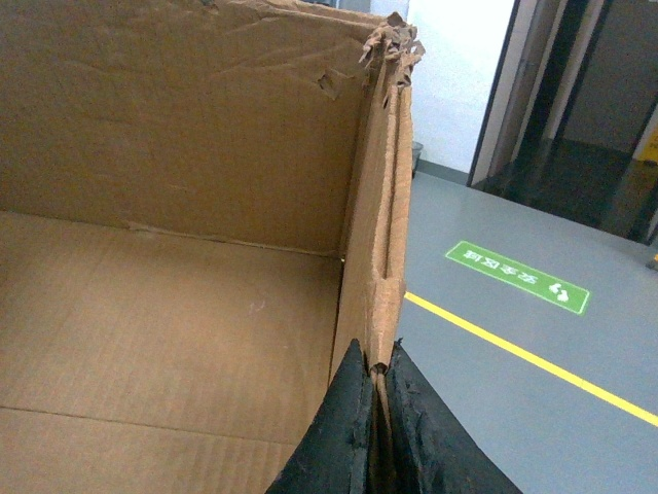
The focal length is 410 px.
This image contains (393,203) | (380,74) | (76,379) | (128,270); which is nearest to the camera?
(393,203)

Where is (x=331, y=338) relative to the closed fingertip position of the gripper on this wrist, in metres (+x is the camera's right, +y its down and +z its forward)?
(-0.012, 0.036, 0.191)

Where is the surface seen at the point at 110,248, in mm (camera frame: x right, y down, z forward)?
(-179, -5, 328)

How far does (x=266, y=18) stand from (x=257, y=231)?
0.517ft

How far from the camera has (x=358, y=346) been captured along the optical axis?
0.090 metres

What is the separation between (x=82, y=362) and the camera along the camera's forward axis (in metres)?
0.268

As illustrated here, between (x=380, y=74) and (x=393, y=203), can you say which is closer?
(x=393, y=203)

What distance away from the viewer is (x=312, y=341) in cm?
29.0

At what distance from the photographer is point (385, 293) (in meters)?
0.099

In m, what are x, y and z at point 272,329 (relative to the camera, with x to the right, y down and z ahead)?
(-0.044, 0.053, 0.294)

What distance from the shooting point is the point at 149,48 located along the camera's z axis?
0.224 metres

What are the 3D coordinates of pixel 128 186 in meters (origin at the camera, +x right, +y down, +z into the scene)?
(-0.153, -0.050, 0.303)

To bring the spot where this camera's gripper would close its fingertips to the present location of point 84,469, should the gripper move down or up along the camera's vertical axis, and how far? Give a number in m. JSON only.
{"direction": "down", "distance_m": 0.096}

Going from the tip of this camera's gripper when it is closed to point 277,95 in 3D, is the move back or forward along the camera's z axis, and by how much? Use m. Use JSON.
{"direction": "forward", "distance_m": 0.137}

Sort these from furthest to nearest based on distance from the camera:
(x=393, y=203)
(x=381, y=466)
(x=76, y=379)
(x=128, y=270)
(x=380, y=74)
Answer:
(x=128, y=270), (x=76, y=379), (x=380, y=74), (x=393, y=203), (x=381, y=466)

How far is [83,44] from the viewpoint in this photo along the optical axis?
0.742ft

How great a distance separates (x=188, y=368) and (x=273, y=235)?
0.117 m

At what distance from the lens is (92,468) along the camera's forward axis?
0.227 metres

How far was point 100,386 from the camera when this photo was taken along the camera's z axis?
0.849 ft

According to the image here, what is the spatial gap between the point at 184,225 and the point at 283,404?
6.40 inches

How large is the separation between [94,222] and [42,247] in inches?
1.60

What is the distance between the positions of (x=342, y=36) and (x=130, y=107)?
0.451 ft

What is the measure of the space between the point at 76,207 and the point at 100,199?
0.089ft

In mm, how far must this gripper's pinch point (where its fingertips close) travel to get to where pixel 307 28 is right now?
178

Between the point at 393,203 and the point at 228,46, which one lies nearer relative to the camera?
the point at 393,203

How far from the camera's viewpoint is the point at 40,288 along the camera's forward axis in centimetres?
30.2
